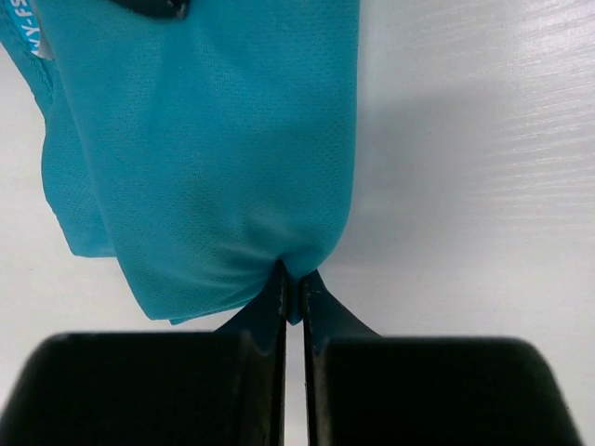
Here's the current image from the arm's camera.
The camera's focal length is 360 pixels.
The distance from the camera to the surface at (7, 111) is eighteen centimetres.
The distance from the camera to the white bench near (483, 186) is twelve centimetres.
The distance from the camera to the teal t-shirt near (214, 139) is twelve centimetres.
